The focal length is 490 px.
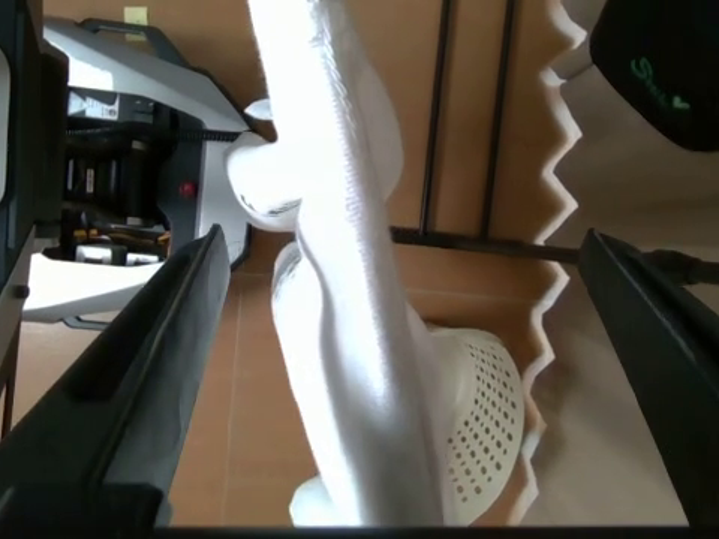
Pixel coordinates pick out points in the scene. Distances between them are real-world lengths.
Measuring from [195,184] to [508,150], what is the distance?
746 mm

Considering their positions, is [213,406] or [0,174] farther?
[213,406]

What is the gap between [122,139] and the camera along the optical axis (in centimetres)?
95.3

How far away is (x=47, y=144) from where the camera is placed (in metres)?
0.41

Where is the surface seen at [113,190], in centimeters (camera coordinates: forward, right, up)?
(98.4, -50.0, 15.9)

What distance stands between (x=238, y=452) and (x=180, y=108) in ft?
2.75

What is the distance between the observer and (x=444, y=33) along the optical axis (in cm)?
114.9

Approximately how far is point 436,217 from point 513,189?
0.21m

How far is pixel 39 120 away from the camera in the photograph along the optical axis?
381mm

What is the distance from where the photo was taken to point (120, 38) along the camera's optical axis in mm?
967

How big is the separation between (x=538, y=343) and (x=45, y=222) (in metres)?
1.16

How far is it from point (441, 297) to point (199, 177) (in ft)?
2.10

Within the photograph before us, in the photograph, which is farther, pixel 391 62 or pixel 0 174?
pixel 391 62

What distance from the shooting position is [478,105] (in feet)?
3.88

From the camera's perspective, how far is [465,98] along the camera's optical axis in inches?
46.32

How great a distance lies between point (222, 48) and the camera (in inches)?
42.81

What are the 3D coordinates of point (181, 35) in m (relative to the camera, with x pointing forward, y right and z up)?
(1.073, -0.395, 0.520)

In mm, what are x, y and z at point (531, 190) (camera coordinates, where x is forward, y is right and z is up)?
(1219, 432, 199)

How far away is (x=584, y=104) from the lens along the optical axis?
113.8cm

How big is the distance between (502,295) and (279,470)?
0.73 m
